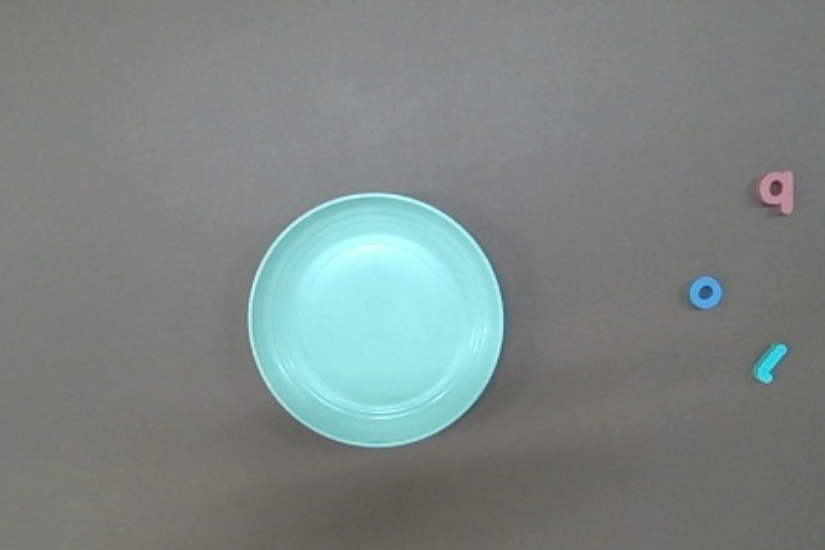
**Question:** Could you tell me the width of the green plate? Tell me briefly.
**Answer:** Somewhere near 198 mm.

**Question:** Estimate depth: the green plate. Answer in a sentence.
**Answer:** I'd estimate 580 mm.

